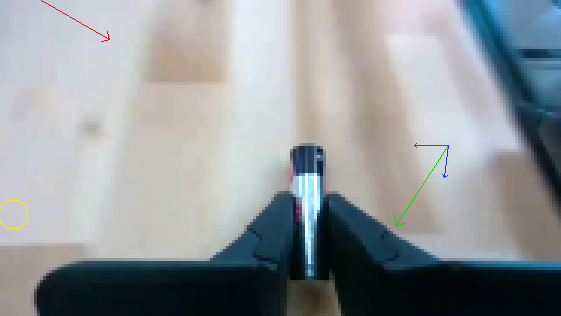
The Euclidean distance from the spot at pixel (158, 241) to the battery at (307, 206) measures 5 centimetres.
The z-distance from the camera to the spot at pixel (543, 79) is 13 centimetres.
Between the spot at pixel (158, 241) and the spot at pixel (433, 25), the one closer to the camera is the spot at pixel (158, 241).
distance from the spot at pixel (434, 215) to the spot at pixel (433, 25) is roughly 10 centimetres
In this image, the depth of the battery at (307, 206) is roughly 9 centimetres.
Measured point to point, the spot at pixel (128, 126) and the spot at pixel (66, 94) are 3 centimetres apart.
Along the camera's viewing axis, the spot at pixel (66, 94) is 11 centimetres out.
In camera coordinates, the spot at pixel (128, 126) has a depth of 11 centimetres.
